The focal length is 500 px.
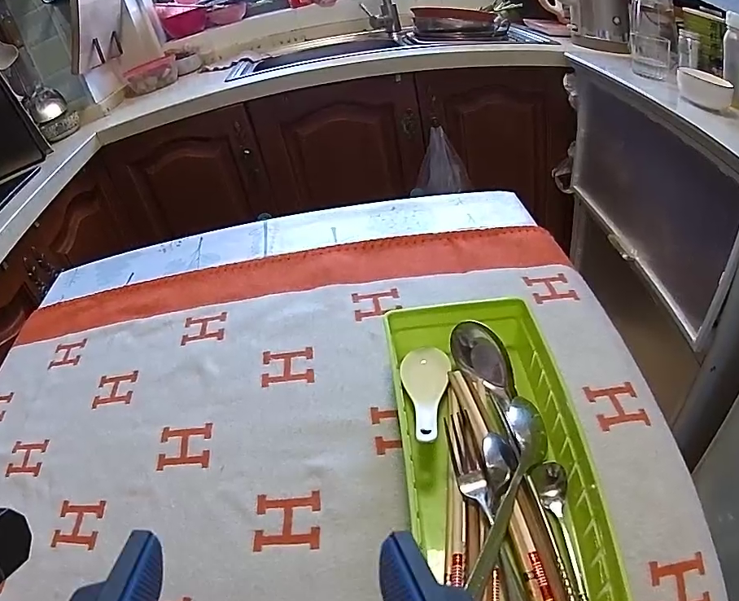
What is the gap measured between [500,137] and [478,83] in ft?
0.45

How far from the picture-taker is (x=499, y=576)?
25.5 cm

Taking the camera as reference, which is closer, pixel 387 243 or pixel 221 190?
pixel 387 243

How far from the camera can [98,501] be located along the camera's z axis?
0.33 meters

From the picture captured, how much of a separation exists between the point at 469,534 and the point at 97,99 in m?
1.28

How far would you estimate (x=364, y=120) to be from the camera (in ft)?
3.47

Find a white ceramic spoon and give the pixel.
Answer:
(426, 381)

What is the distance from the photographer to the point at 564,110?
1060mm

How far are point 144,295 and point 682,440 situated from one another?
926 millimetres

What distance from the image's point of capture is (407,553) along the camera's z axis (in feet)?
0.35

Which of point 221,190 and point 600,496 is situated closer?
point 600,496

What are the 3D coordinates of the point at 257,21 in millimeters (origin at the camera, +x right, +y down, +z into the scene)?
(-290, -887, 1355)

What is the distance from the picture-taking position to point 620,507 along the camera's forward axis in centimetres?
28.7

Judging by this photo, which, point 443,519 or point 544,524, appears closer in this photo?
point 544,524

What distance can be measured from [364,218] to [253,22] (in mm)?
1113

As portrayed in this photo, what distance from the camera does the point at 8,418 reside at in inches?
16.40

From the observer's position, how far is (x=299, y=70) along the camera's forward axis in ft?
3.20

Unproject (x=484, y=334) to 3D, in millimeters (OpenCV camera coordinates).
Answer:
(89, 23, 376)

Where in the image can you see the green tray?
(400, 340)

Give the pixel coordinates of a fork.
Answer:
(470, 483)
